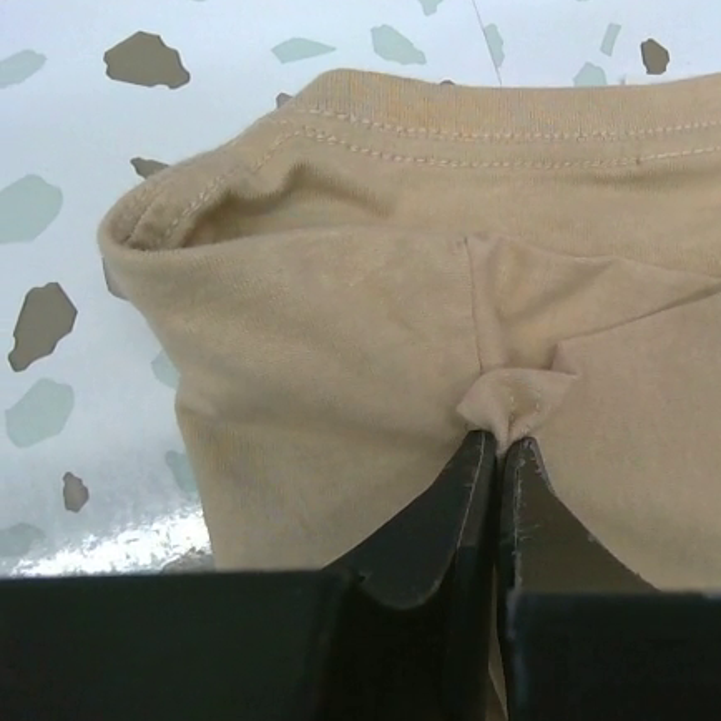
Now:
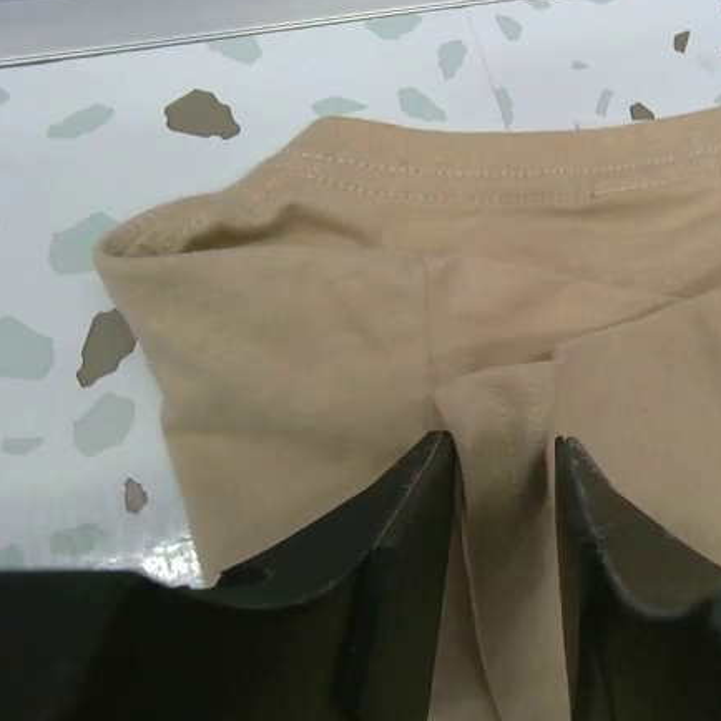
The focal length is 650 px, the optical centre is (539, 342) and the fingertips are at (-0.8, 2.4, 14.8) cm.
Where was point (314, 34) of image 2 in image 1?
out of view
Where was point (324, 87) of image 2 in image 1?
[286, 26]
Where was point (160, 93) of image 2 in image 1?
[99, 37]
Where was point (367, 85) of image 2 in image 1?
[336, 23]
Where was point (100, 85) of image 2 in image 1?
[29, 28]
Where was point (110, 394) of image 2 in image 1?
[46, 379]
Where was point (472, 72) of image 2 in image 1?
[457, 6]
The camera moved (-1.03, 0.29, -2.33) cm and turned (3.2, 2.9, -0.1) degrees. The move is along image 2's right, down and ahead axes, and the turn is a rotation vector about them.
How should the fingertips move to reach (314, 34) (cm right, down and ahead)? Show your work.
Match in image 1: out of view, so can't triangulate
Depth by eye ≈ 19.5 cm
Right of the camera ≈ -6.8 cm
Down from the camera ≈ -9.4 cm
Offset = (right, down, depth) - fingertips = (-6.8, -9.4, 19.5) - (-0.8, 2.4, 14.8) = (-6.0, -11.8, 4.7) cm
Between the fingers? no
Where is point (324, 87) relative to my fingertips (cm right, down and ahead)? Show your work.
Match in image 1: (286, 26)
Lens distortion: small
Corrected for the turn = (286, 26) rotated by (-3.2, -2.9, 0.1) degrees = (255, 63)
Disparity in x = 255 - 324 = -69 px
Pixels from centre = 255 - 539 = -284 px
Depth = (focal length · move right - pixels from centre · move ahead) / disparity = (650 · (-1.03) - (-284) · (-2.33)) / (-69) = (-669.5 - 661.72) / (-69) = -1331.22 / (-69) = 19.3 cm
Right of the camera = (x - centre x) · depth / focal length = (324 - 539) · 19.3 / 650 = -6.4 cm
Down from the camera = (y - centre y) · depth / focal length = (87 - 342) · 19.3 / 650 = -7.6 cm
Offset = (right, down, depth) - fingertips = (-6.4, -7.6, 19.3) - (-0.8, 2.4, 14.8) = (-5.6, -10.0, 4.5) cm
Between the fingers? no
